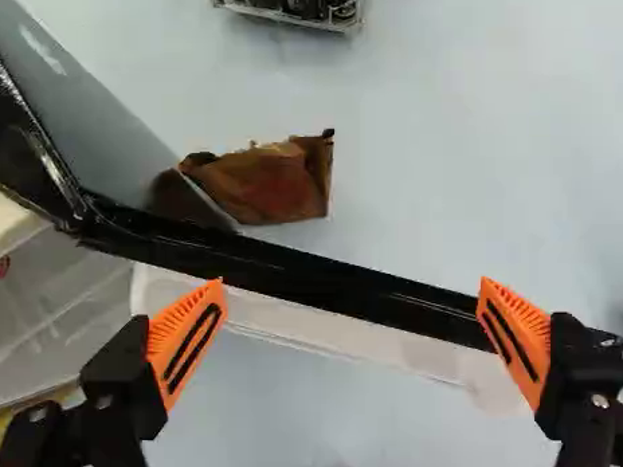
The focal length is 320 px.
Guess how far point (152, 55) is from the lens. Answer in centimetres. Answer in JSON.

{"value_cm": 118.7}

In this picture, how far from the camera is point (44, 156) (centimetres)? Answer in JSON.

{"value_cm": 27.0}

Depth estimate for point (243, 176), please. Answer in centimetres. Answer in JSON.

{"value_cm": 85.3}

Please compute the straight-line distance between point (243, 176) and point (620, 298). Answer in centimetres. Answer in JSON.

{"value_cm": 133.4}

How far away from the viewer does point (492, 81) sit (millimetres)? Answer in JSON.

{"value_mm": 1159}

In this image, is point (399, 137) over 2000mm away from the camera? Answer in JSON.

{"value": false}

